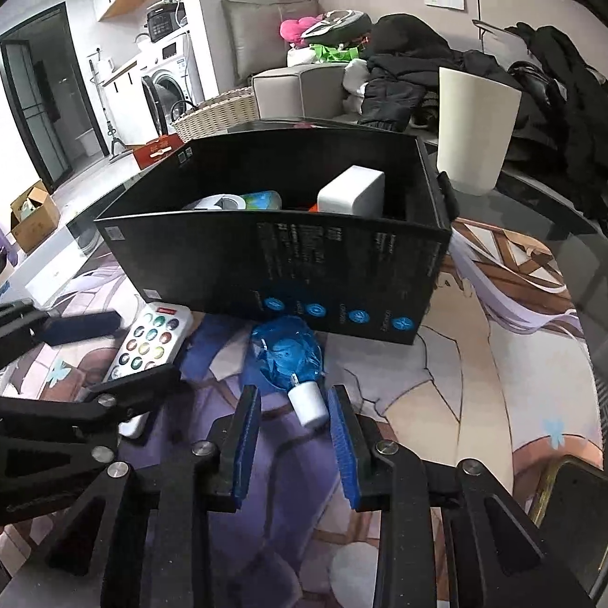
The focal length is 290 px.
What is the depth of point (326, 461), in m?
0.12
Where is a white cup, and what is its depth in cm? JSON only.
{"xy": [479, 110], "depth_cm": 15.8}
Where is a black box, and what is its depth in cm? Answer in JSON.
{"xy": [359, 277], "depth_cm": 11.8}
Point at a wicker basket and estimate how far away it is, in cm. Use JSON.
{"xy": [231, 108], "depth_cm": 81.9}
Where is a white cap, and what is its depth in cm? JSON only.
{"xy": [307, 399], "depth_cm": 12.1}
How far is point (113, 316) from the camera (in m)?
0.16
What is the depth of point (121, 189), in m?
0.36
